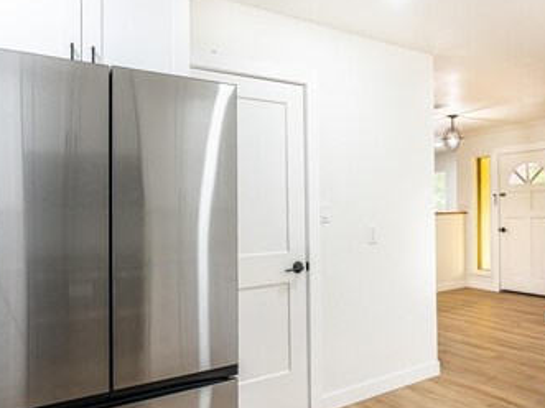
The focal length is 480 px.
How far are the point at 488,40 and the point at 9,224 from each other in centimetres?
302

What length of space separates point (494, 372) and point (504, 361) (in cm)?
31

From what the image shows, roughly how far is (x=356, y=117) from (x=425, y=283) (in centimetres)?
131

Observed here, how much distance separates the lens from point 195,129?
1703mm

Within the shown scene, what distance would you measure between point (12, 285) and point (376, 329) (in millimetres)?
2253

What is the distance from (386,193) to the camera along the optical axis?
3176 millimetres

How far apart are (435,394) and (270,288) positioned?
1371mm

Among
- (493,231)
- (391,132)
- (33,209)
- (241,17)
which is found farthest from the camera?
(493,231)

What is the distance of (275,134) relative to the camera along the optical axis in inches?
109

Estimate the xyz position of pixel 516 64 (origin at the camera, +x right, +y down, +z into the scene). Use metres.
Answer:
(1.98, -1.13, 3.64)

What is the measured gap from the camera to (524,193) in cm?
613

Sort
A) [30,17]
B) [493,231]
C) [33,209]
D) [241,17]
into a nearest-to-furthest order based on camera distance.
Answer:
[33,209] < [30,17] < [241,17] < [493,231]

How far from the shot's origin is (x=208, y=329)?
67.2 inches

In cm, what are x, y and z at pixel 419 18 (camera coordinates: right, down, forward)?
(89, -111, 278)

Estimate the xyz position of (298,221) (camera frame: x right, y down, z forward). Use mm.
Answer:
(170, 104, 2819)

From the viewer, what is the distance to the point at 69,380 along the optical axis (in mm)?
1517

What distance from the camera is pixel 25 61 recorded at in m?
1.49

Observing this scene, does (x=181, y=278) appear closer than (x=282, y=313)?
Yes

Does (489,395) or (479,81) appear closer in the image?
(489,395)

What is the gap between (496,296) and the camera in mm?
6147

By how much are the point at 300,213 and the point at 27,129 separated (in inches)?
63.9

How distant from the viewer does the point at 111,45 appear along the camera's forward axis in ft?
6.62
